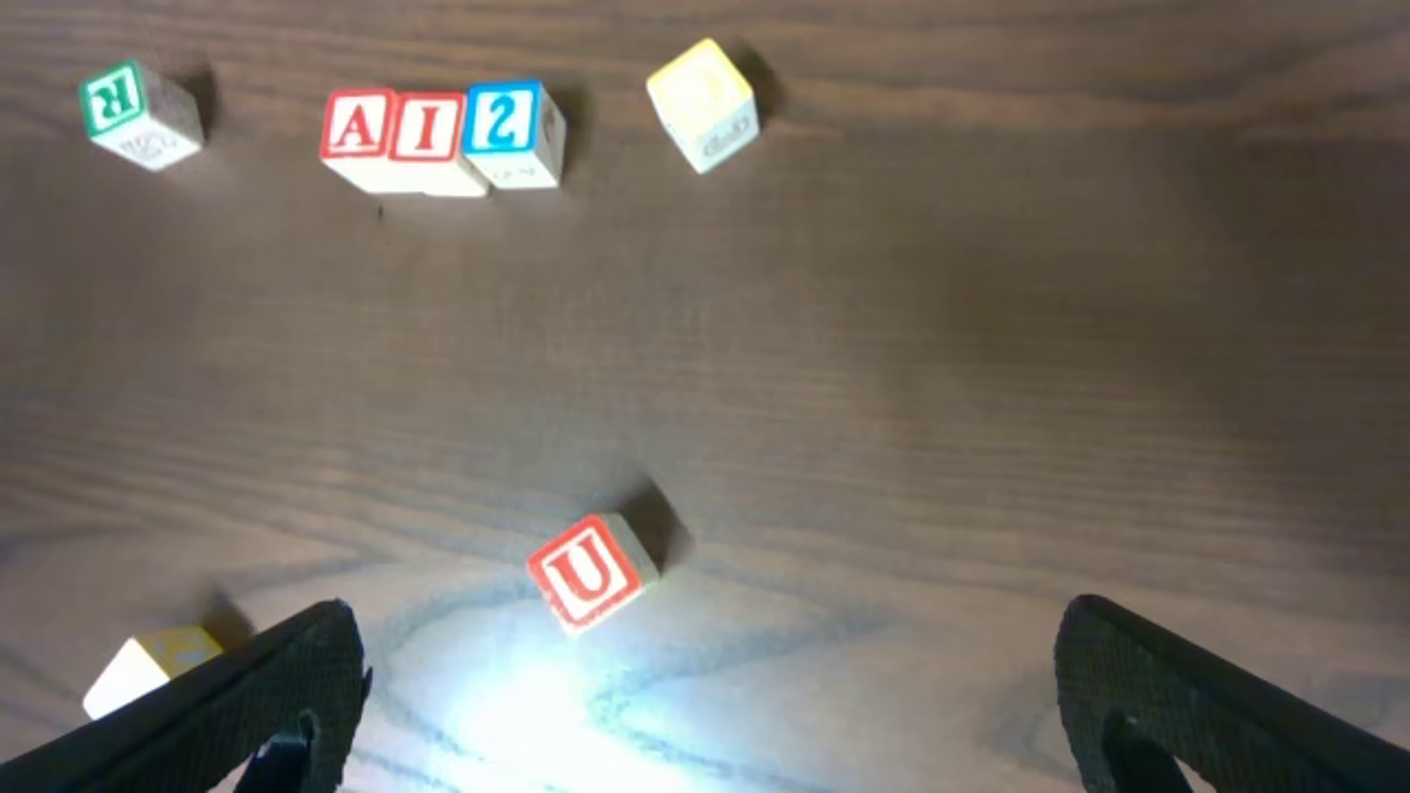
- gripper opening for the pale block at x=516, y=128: 4 cm
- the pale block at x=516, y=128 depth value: 27 cm
